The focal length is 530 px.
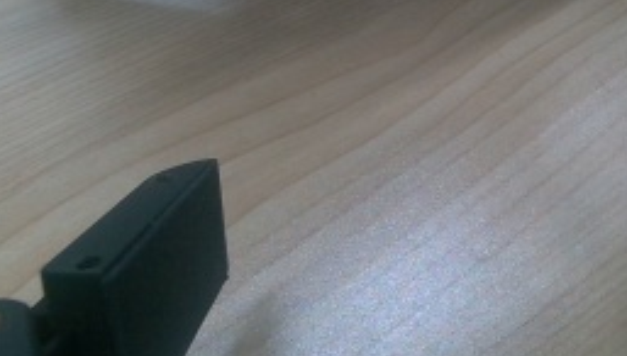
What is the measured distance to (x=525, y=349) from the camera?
0.370 feet

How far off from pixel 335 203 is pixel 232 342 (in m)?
0.043

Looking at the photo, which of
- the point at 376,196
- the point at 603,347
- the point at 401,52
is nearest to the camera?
the point at 603,347

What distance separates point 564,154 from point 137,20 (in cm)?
15.4

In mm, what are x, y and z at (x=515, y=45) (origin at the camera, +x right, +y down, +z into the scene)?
(68, -45, 170)

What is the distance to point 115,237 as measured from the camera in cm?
7.5

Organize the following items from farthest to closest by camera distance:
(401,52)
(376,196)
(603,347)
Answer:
(401,52)
(376,196)
(603,347)

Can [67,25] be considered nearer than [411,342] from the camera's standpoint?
No

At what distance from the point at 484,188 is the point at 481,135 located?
19 millimetres

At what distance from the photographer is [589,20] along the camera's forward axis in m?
0.173

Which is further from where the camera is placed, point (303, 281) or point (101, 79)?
point (101, 79)

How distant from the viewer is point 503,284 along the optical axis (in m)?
0.122

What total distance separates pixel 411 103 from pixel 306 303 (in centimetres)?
6.9

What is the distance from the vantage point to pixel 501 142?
0.147 m

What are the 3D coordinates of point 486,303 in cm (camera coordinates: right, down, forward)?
(4.1, 2.9, 12.0)

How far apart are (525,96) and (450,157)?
0.114ft

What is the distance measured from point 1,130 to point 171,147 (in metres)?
0.054

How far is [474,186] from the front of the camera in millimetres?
140

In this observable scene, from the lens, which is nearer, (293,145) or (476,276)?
(476,276)

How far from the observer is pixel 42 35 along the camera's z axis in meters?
0.201

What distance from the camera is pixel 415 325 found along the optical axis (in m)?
0.120

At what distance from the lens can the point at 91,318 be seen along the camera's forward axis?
0.070m

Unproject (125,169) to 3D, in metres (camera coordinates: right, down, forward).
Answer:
(-0.052, -0.003, 0.158)
